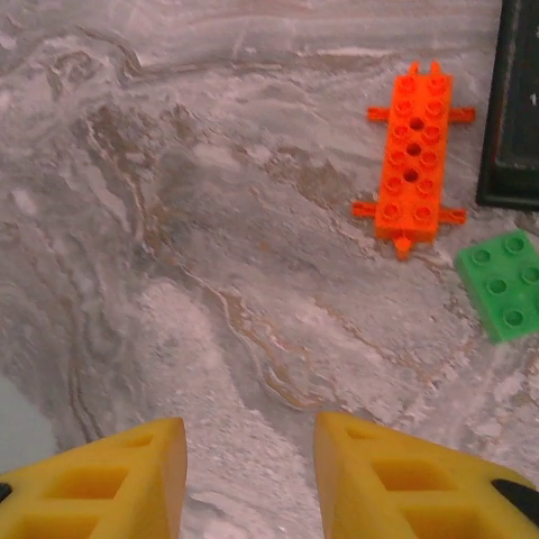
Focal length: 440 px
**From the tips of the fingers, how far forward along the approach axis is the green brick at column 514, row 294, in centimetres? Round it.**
11 centimetres.

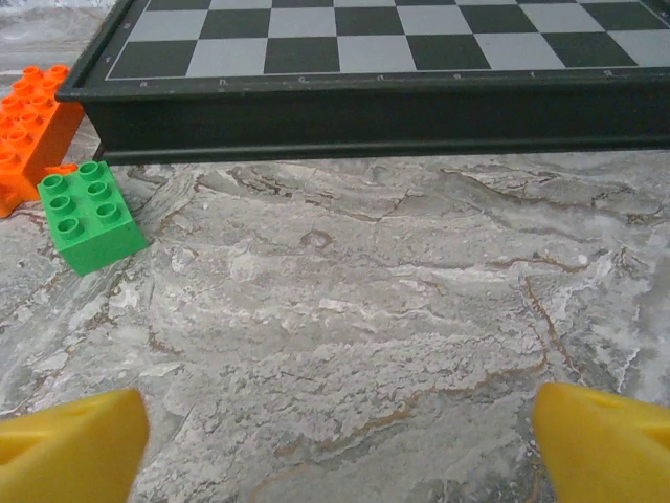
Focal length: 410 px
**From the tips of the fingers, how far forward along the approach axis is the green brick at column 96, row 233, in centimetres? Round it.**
9 centimetres.

